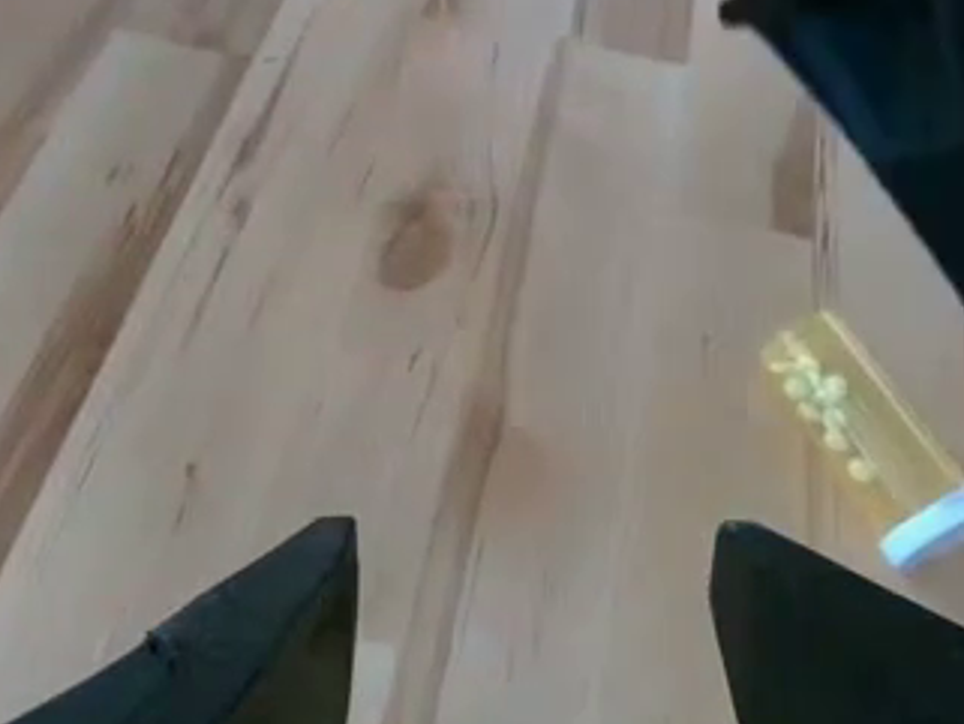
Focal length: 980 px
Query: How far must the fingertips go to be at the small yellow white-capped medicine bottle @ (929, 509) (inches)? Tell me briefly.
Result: 5.7 in.
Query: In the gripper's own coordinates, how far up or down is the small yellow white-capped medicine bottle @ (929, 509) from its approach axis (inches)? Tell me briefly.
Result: Shift 1.7 in down.
